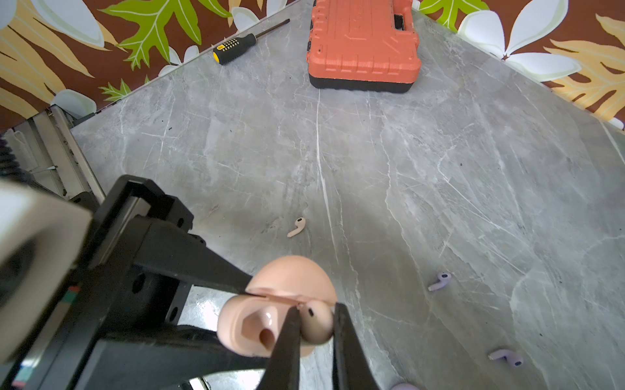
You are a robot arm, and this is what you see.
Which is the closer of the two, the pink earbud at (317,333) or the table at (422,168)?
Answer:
The pink earbud.
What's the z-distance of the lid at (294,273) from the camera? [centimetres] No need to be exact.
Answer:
10 cm.
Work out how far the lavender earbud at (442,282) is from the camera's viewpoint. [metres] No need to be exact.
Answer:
0.28 m.
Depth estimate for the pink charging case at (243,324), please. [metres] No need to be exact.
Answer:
0.09 m.
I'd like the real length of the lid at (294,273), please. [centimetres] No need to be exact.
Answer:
4 cm.
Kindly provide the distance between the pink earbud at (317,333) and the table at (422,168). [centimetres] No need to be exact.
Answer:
33 cm.
